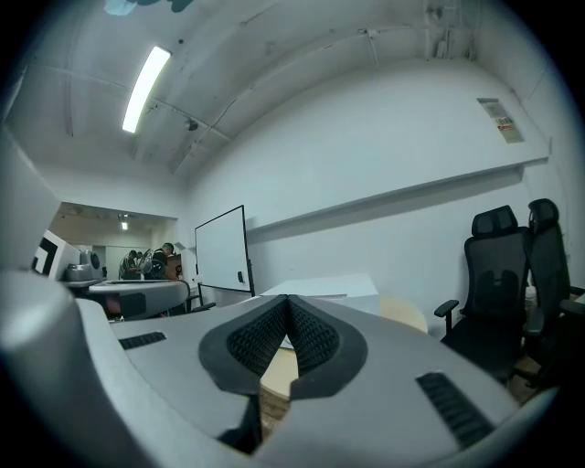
Prompt: is the microwave located at (320, 289) behind the point at (218, 292) depth-wise
True or false?
Response: False.

Prompt: Give the depth of the point at (299, 179) relative to the camera. Use metres.
Response: 1.24

Prompt: How far do you reckon the point at (253, 137) is from the microwave located at (320, 289) in metres?
Response: 2.01

Prompt: Estimate how far from the lens the point at (361, 114) is. Use metres.
Response: 0.96

Prompt: What distance separates the point at (225, 249) from the camera in metres?
Response: 1.49

Prompt: Can you tell how far the point at (253, 137) is from the camera in metres?
Response: 1.65

Prompt: How far away from the viewer does the point at (309, 266) sit in metres?
Response: 1.27

